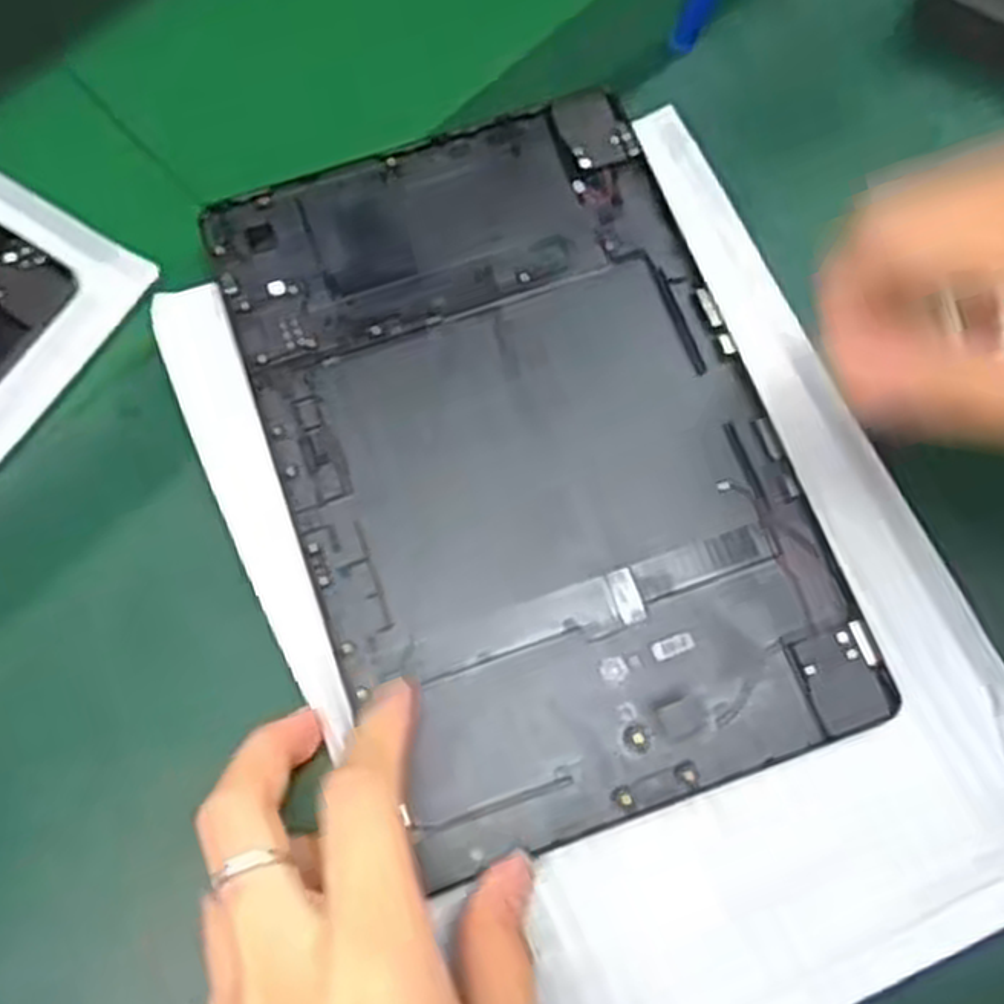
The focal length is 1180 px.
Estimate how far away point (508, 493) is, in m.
0.376
